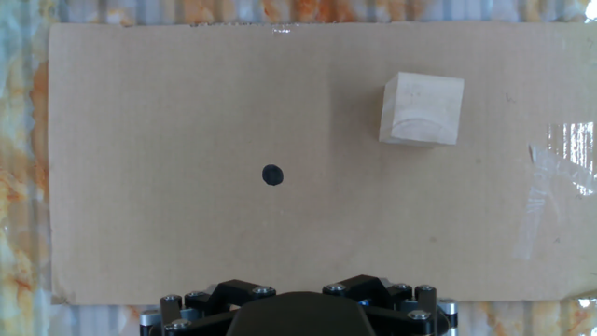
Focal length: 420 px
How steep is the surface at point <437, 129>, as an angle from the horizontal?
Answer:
1 degree
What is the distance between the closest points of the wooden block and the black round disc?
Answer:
10.4 cm
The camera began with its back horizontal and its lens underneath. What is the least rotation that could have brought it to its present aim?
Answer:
0 degrees
